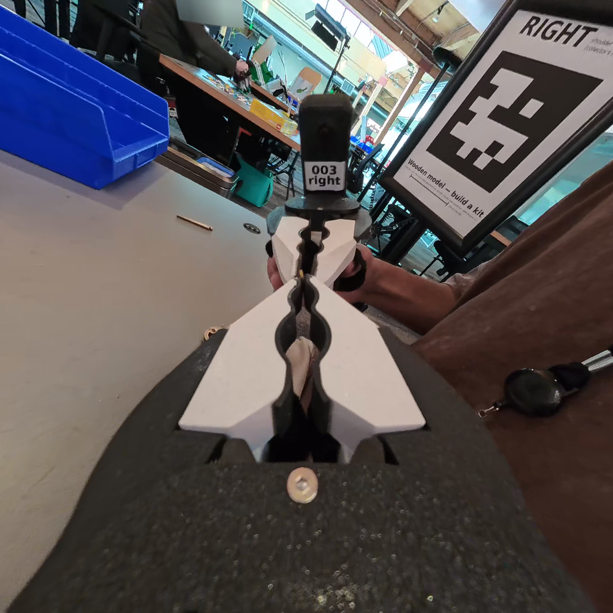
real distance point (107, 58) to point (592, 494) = 249.5 cm
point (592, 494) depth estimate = 15.0 cm
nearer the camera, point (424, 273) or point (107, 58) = point (107, 58)
